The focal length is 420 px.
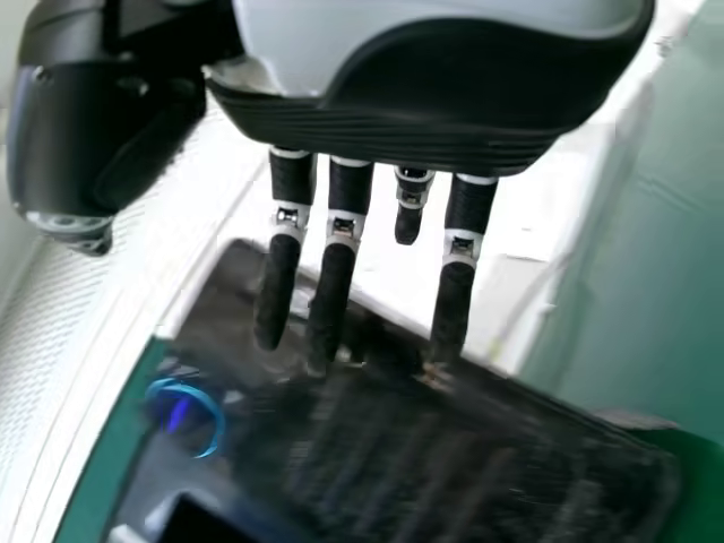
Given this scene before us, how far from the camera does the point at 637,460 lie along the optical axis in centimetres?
14.1
